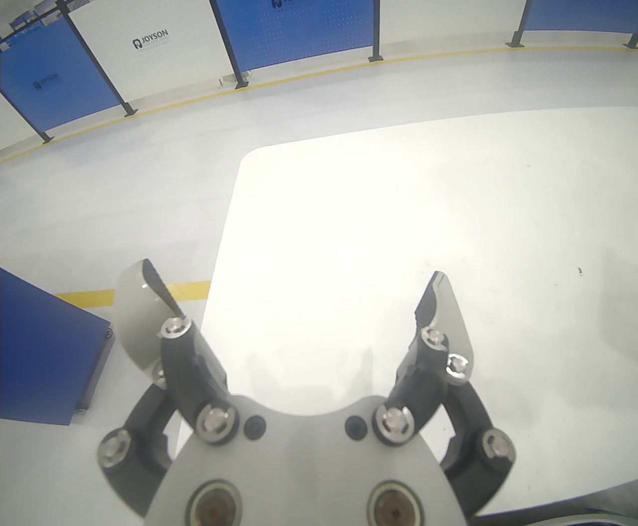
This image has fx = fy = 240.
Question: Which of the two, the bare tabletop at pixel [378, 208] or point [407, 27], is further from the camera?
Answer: Point [407, 27].

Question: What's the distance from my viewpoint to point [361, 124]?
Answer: ~1.80 m.

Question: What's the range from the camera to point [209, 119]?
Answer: ~2.32 m.

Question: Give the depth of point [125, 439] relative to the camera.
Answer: ~0.07 m.

